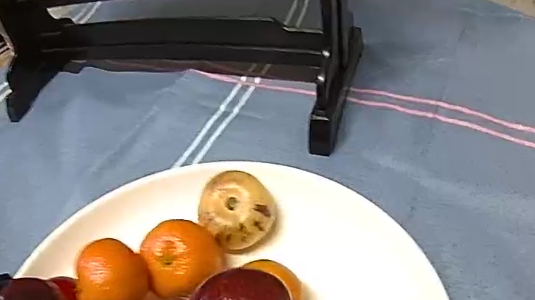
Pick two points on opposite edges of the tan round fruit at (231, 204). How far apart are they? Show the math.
True span ~ 4.6 cm
Edges: (209, 181), (263, 238)
Span in pixels = sqrt((263 - 209)**2 + (238 - 181)**2) = 79 px
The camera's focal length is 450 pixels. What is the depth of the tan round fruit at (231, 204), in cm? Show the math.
Depth = focal length * true span / span in pixels = 450 * 4.6 / 79 = 26.2 cm
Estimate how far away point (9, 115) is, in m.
0.436
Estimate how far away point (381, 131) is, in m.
0.315
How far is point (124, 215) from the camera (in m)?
0.281
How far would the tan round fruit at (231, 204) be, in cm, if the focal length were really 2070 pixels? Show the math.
Depth = focal length * true span / span in pixels = 2070 * 4.6 / 79 = 120.5 cm
